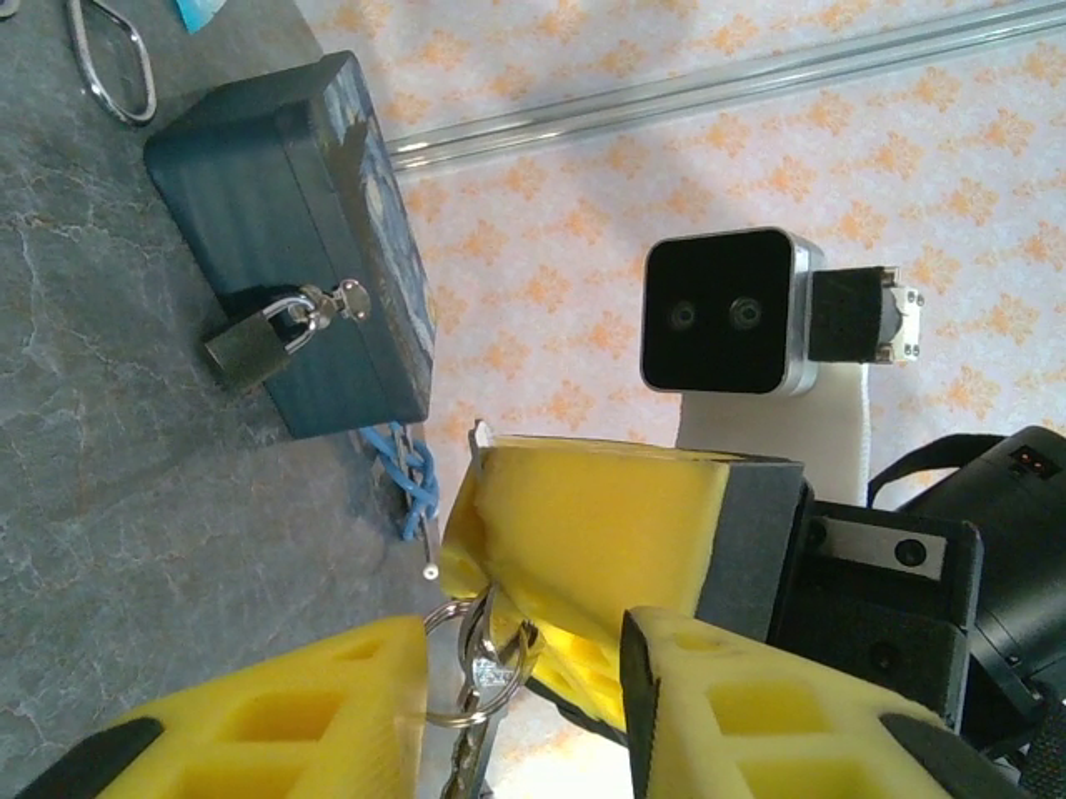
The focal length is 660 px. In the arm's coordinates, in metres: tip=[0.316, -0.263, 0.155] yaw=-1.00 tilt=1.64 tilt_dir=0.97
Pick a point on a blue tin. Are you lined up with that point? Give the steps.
Blue tin: pixel (275, 185)
Where the gripper would land, going straight down: (533, 643)
Offset right in the picture ≈ -0.137 m
Offset up in the picture ≈ 0.184 m
Picture right, in the arm's axes = (cos(yaw), sin(yaw)) = (cos(-1.00), sin(-1.00)) = (0.540, -0.841)
Picture up, in the arm's axes = (-sin(yaw), cos(yaw)) = (0.841, 0.540)
Move = offset right · picture right + offset up · picture up = -0.137 · (0.540, -0.841) + 0.184 · (0.841, 0.540) = (0.081, 0.215) m
New position = tip + move = (0.316, -0.263) + (0.081, 0.215) = (0.397, -0.048) m
Distance to move = √(0.081² + 0.215²) = 0.230 m
Lined up (within 0.02 m)? 0.230 ≥ 0.02, so no
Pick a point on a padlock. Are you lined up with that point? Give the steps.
Padlock: pixel (259, 345)
Where the gripper would land, going straight down: (533, 643)
Offset right in the picture ≈ -0.075 m
Offset up in the picture ≈ 0.199 m
Picture right, in the arm's axes = (cos(yaw), sin(yaw)) = (cos(-1.00), sin(-1.00)) = (0.540, -0.841)
Picture up, in the arm's axes = (-sin(yaw), cos(yaw)) = (0.841, 0.540)
Move = offset right · picture right + offset up · picture up = -0.075 · (0.540, -0.841) + 0.199 · (0.841, 0.540) = (0.127, 0.171) m
New position = tip + move = (0.316, -0.263) + (0.127, 0.171) = (0.443, -0.092) m
Distance to move = √(0.127² + 0.171²) = 0.213 m
Lined up (within 0.02 m)? 0.213 ≥ 0.02, so no
